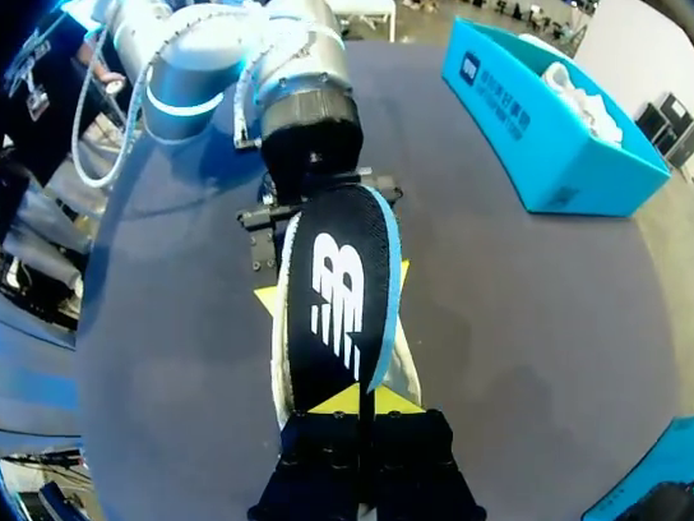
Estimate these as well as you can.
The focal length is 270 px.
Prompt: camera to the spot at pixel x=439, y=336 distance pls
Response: Roughly 22.4 cm.

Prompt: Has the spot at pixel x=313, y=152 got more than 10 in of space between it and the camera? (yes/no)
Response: no

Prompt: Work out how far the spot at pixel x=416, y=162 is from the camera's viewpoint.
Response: Around 31.6 cm.

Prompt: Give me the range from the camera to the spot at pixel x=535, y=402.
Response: I'd say 18.8 cm.

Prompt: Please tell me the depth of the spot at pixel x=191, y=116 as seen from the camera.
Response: That's 23.3 cm.

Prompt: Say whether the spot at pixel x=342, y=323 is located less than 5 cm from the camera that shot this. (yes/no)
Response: no

